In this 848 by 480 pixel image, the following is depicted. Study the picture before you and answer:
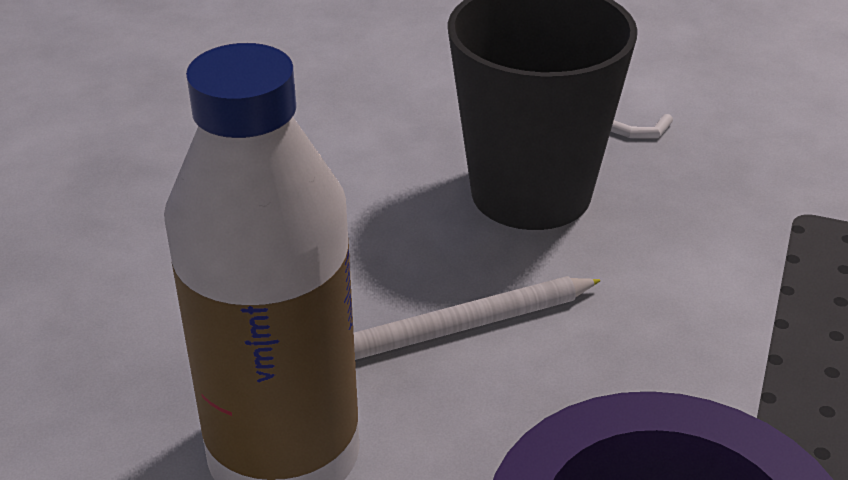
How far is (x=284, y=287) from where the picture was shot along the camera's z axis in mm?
360

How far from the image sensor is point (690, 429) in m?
0.385

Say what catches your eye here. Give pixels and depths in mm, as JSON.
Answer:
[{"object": "pen", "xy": [468, 315], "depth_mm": 484}, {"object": "cup", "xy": [538, 115], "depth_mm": 491}]

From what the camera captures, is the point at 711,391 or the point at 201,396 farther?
the point at 711,391

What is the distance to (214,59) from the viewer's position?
34.7 cm

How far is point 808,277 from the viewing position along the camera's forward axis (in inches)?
20.25

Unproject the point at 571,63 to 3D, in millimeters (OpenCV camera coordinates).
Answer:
(67, -80, 549)

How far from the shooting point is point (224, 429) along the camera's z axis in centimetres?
40.2

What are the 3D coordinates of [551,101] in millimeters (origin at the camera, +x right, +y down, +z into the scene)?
(51, -55, 486)

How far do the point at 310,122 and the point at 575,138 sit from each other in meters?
0.159

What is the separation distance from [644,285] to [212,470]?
0.197 meters

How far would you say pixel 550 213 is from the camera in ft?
1.750

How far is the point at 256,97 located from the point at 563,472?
14.9 centimetres

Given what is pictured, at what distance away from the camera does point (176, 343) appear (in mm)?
485

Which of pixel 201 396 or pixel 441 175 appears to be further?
pixel 441 175

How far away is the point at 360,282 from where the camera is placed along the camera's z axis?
1.685ft

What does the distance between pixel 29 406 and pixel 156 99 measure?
0.702 feet

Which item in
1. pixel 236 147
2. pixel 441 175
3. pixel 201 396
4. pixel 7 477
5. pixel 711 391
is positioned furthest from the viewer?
pixel 441 175
